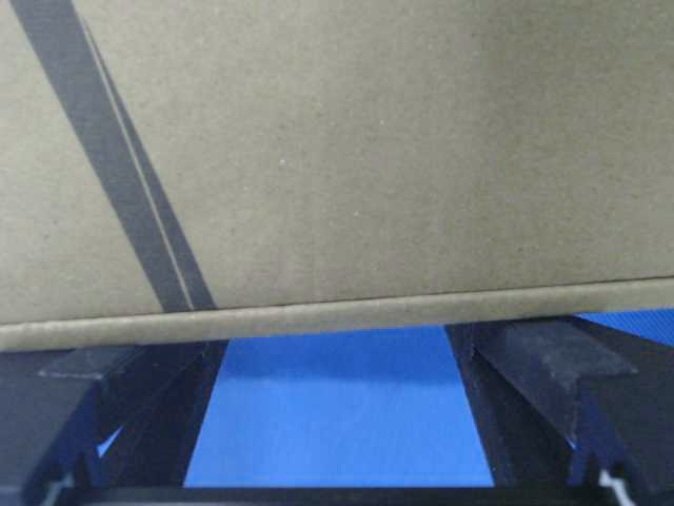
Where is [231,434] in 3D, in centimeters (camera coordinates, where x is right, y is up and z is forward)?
(-3.6, -6.1, 24.3)

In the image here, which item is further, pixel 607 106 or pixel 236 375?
pixel 236 375

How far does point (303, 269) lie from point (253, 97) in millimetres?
27

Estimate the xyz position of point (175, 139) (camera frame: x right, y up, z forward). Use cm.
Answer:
(-2.1, 1.6, 9.1)

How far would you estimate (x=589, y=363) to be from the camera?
0.094 m

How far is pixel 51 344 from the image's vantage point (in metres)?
0.105

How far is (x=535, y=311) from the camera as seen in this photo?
107 millimetres

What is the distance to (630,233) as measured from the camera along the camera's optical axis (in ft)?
0.336

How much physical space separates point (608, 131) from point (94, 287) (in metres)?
0.077

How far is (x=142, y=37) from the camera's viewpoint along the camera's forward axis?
0.085 m

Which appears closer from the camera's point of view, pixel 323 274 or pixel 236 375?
pixel 323 274

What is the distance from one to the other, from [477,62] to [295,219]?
3.3 centimetres

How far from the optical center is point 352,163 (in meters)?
0.094

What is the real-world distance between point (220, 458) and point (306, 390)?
4.1cm

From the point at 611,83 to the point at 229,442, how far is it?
19.1 cm

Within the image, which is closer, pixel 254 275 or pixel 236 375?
pixel 254 275

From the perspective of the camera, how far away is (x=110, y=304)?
104mm

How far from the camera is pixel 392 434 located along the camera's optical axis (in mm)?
244

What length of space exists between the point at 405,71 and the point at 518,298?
0.132 feet

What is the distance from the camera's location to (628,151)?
0.313 ft

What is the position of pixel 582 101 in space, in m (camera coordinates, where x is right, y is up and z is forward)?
(0.033, 0.022, 0.091)
